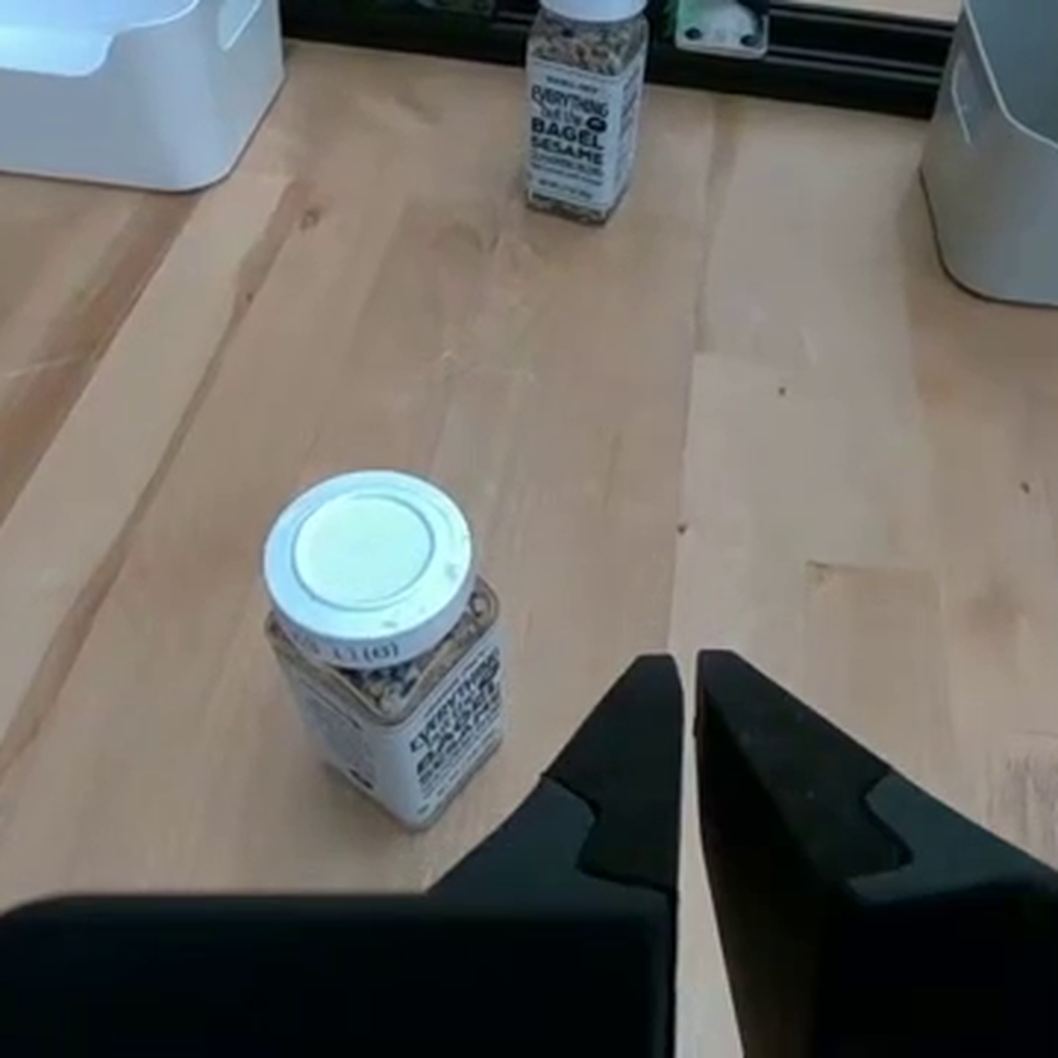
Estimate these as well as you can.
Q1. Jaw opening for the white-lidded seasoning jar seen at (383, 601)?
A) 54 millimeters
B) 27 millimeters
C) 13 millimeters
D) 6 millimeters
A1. A

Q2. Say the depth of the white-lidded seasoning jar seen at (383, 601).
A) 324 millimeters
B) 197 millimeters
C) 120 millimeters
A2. B

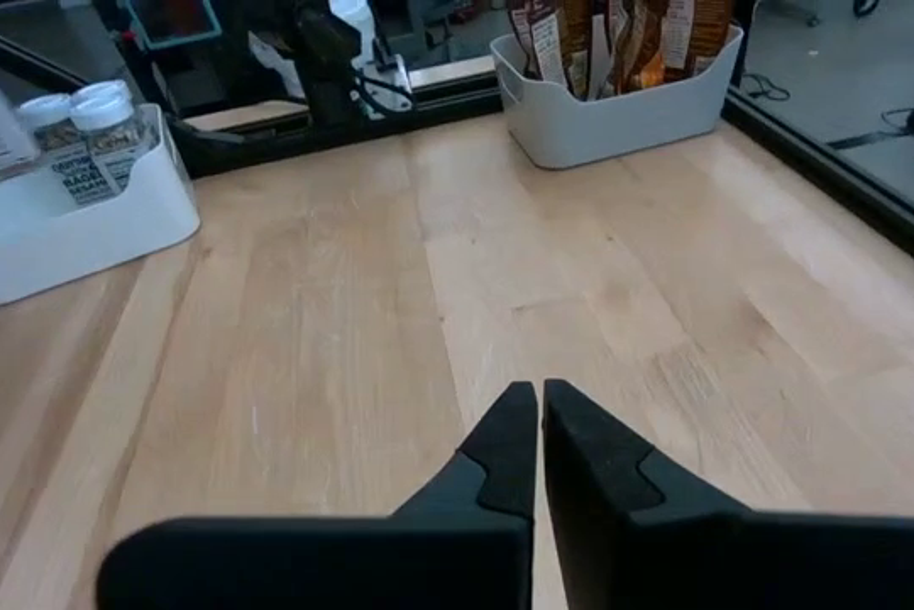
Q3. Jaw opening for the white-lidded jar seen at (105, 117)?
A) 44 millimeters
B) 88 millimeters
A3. A

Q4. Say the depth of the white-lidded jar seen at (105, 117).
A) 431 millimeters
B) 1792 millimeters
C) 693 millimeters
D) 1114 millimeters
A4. A

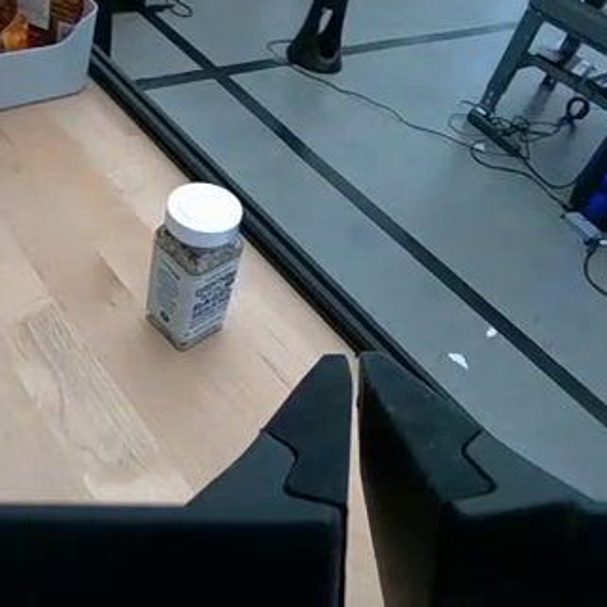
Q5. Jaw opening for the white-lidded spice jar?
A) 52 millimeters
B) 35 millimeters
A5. A

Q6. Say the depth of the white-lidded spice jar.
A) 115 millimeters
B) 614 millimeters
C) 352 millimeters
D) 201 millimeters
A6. C

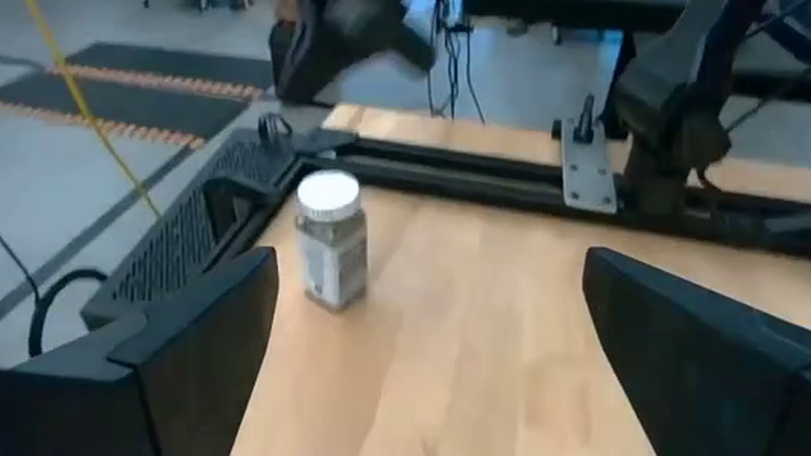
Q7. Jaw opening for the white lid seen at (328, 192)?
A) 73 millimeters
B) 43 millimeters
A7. B

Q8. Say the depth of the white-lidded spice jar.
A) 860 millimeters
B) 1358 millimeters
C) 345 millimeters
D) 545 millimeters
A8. C

